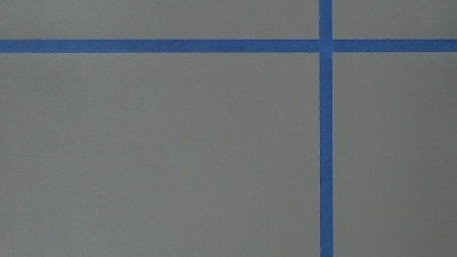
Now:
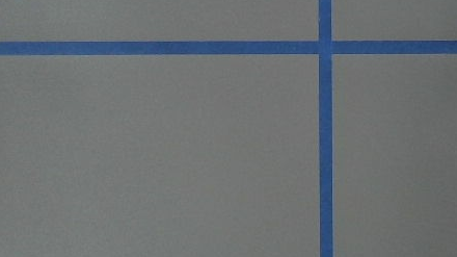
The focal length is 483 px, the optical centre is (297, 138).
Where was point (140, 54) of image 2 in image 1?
[141, 52]
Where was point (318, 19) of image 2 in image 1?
[318, 17]
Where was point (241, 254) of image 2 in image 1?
[241, 252]
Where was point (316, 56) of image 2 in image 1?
[316, 54]
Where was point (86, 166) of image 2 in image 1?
[87, 164]
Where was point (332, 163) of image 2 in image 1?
[333, 162]
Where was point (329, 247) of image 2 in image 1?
[330, 245]
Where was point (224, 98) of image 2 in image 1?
[225, 96]
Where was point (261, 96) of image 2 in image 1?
[261, 94]
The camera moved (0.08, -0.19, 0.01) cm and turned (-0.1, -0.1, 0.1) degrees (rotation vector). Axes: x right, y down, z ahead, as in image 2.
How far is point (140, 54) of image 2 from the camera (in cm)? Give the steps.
Match in image 1: (141, 52)
Lens distortion: small
With the camera's turn undone = (141, 52) rotated by (0.1, 0.1, -0.1) degrees = (142, 51)
Shift in y = 51 − 54 = -3 px, too small to triangulate
Estimated depth ≈ 36.1 cm
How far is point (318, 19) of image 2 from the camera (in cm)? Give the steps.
Match in image 1: (318, 17)
Lens distortion: small
With the camera's turn undone = (318, 17) rotated by (0.1, 0.1, -0.1) degrees = (319, 16)
Shift in y = 16 − 19 = -3 px, too small to triangulate
Estimated depth ≈ 36.3 cm
